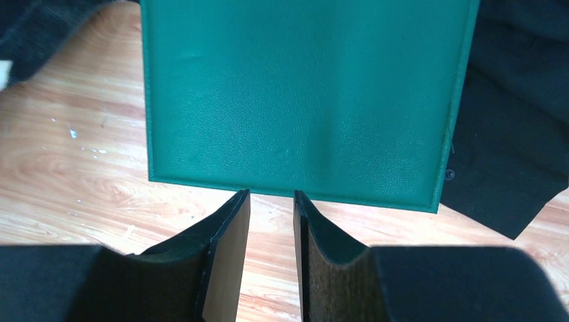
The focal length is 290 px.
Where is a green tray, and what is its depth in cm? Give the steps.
Position in the image: (302, 90)
Endpoints: (146, 105), (457, 105)
Span in the image = 457 - 146 = 311 px
Actual span ≈ 22.3 cm
Depth = focal length × actual span / span in the image = 290 × 22.3 / 311 = 20.8 cm
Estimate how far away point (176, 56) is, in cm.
21.0
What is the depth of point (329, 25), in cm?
18.8
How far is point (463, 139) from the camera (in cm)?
27.2
